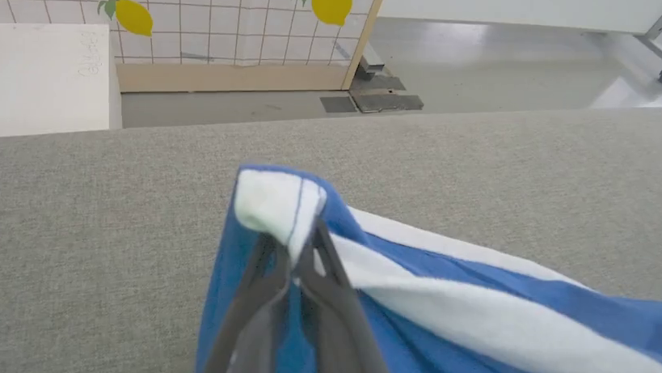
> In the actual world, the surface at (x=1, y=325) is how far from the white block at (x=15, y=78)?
~48.9 centimetres
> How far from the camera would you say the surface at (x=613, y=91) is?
~122.0 centimetres
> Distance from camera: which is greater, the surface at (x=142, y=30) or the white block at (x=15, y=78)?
The surface at (x=142, y=30)
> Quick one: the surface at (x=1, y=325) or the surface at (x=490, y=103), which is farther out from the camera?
The surface at (x=490, y=103)
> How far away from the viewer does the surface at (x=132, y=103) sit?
~69.3 centimetres
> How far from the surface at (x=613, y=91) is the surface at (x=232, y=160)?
~134.0 centimetres
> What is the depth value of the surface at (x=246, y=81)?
~76.5 centimetres
